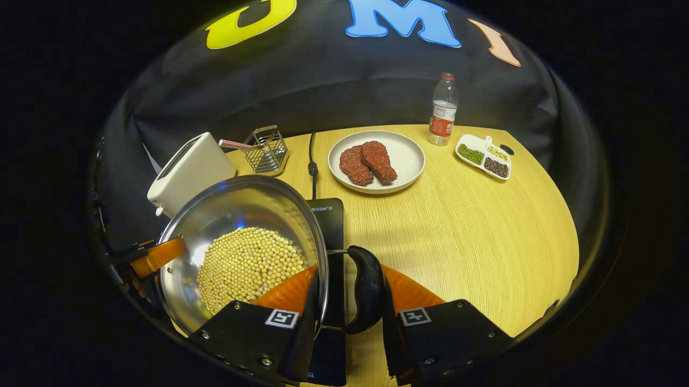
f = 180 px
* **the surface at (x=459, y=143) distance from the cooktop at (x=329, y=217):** 40 cm
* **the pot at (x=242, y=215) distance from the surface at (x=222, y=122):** 43 cm
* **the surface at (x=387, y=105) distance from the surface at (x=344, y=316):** 56 cm
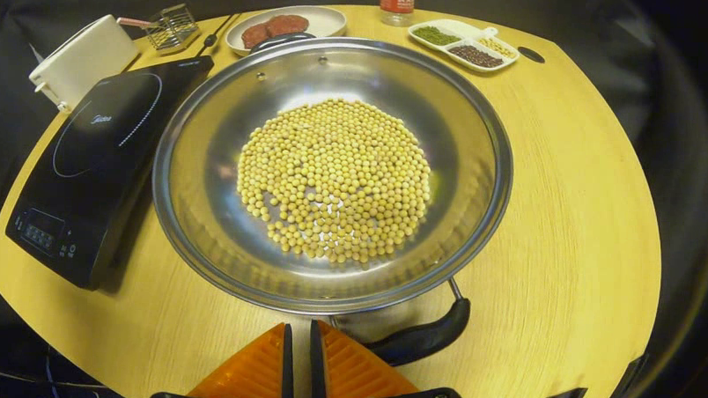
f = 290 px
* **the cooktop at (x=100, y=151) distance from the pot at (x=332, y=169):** 27 cm
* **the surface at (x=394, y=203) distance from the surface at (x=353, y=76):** 15 cm
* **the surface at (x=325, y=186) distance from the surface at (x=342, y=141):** 5 cm
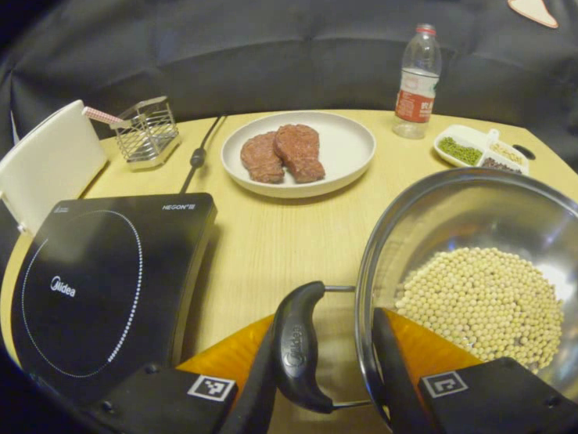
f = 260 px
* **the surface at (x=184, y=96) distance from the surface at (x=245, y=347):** 56 cm
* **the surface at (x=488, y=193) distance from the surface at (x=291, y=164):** 23 cm
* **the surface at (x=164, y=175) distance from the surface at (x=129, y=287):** 26 cm
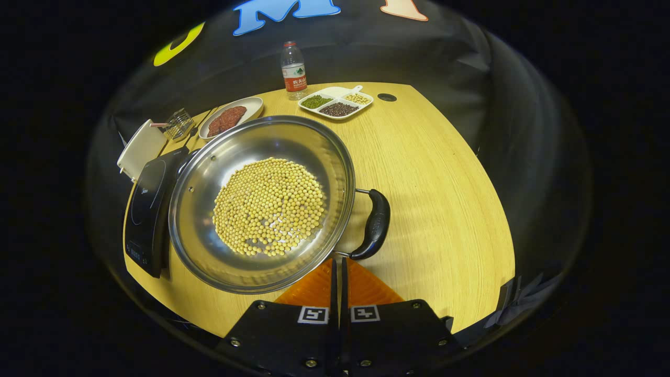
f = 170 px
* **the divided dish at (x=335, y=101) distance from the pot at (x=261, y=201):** 32 cm
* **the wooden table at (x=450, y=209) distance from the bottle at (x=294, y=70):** 49 cm
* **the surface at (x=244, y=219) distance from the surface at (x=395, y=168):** 24 cm
